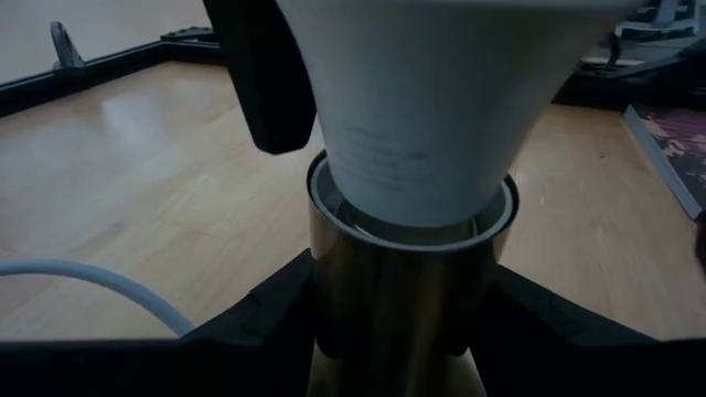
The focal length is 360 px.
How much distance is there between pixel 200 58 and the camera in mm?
394

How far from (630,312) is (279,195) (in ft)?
0.55

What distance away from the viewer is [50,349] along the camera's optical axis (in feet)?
0.12

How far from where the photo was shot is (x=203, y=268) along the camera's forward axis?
0.16 m

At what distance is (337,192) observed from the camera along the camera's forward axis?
71 mm

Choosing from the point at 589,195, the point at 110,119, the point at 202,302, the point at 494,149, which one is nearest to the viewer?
the point at 494,149

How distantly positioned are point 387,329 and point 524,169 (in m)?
0.18

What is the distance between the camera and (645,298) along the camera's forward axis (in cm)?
14.2

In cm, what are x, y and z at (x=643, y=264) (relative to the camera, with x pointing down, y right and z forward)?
(2.7, 12.7, 15.6)

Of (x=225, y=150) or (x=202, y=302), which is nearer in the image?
(x=202, y=302)

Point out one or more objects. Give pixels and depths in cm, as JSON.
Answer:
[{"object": "brass socket tube", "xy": [332, 309], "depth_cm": 7.9}, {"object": "white lightbulb", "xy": [430, 110], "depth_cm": 5.0}]

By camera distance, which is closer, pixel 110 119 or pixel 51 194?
pixel 51 194

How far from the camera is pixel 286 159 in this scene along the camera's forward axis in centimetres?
23.0

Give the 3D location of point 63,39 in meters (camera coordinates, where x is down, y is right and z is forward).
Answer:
(-0.157, -0.281, 0.340)

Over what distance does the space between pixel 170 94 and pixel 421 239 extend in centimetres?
33.3

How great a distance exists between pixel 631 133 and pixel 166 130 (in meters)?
0.34

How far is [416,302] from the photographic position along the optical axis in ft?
0.23

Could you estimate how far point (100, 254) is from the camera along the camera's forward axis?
16.0 cm
